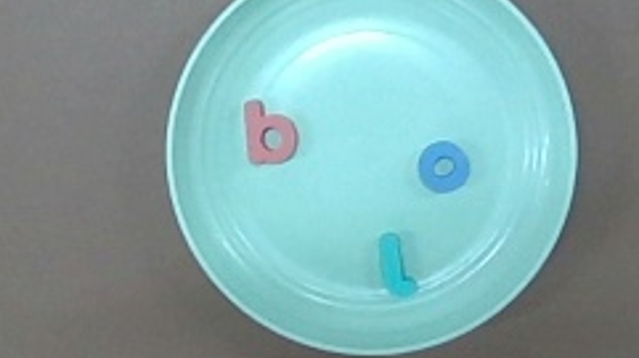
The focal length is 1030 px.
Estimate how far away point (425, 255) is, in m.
0.52
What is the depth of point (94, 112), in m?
0.53
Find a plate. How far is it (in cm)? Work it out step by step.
Position in the image: (375, 131)
Edges: (168, 152), (576, 152)
Size in pixels = 576 - 168 = 408 px
Actual size ≈ 19.7 cm
Depth = focal length × actual size / size in pixels = 1030 × 19.7 / 408 = 49.7 cm
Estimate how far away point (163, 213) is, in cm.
53.1
